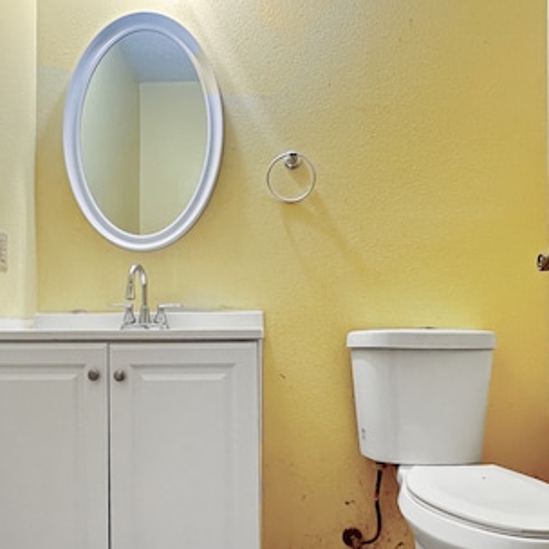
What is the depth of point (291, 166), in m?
1.562
